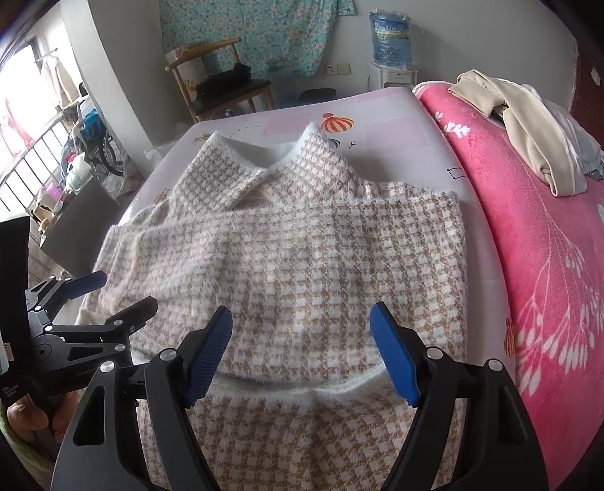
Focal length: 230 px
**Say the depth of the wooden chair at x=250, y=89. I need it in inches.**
34.8 inches

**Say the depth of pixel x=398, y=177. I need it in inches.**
10.3 inches

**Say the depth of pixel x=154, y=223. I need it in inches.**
11.6 inches

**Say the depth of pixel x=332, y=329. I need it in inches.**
6.4 inches

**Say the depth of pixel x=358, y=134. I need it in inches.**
13.5 inches

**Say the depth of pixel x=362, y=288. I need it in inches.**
7.2 inches

